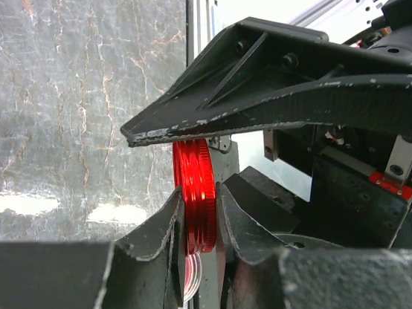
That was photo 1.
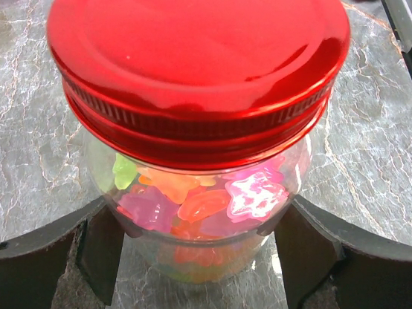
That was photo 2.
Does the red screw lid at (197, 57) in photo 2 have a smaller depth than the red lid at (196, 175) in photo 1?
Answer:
yes
